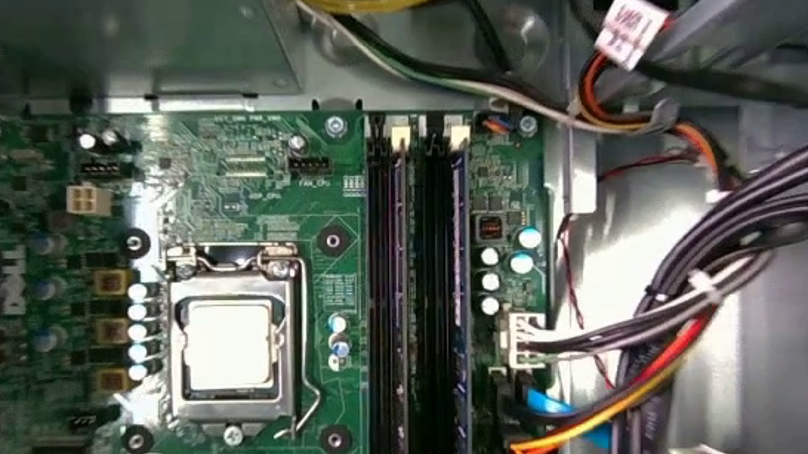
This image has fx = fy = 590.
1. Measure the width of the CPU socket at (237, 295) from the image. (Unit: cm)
4.9 centimetres.
